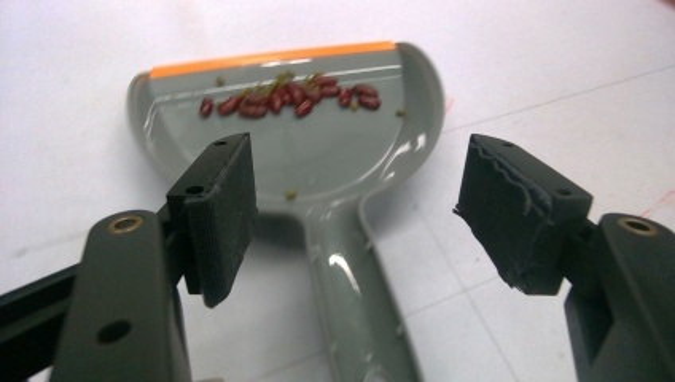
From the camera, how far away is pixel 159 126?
0.211 m

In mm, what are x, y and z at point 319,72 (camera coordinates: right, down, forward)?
(-13, -83, 241)

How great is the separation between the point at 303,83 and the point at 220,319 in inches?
6.14

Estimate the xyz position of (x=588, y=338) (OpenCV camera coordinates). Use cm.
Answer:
(5.0, 2.9, 6.8)

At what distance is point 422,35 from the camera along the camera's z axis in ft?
0.898

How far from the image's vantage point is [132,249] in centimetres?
6.6

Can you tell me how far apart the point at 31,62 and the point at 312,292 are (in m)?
0.247

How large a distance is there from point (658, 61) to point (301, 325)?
13.23 inches

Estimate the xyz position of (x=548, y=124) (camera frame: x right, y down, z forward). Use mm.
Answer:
(141, -44, 230)

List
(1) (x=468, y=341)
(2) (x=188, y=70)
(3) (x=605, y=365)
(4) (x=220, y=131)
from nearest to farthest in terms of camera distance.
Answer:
(3) (x=605, y=365) → (1) (x=468, y=341) → (4) (x=220, y=131) → (2) (x=188, y=70)

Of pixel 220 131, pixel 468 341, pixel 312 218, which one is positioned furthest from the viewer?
pixel 220 131

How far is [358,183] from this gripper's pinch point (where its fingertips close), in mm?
90

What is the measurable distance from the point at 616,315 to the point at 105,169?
22.6 centimetres

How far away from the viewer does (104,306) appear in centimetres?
5.4

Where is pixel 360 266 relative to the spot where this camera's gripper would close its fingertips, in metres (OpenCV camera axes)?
(0.006, 0.041, 0.061)

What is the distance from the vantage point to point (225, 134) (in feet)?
0.691

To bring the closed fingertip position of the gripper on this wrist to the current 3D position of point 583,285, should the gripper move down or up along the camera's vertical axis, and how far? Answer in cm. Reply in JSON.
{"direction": "down", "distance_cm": 2.5}

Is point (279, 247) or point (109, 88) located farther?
point (109, 88)

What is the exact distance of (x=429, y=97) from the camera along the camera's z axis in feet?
0.768

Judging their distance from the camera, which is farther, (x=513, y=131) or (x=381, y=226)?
(x=513, y=131)

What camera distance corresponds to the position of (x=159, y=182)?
191mm

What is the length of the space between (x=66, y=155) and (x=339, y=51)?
7.30 inches

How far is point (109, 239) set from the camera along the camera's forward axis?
0.069m

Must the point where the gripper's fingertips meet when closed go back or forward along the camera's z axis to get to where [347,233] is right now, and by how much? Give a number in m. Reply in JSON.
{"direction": "forward", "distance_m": 0.070}

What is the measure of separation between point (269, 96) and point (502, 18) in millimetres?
214

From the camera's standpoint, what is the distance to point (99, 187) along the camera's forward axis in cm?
18.7

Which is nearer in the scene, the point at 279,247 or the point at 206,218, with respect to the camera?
the point at 206,218
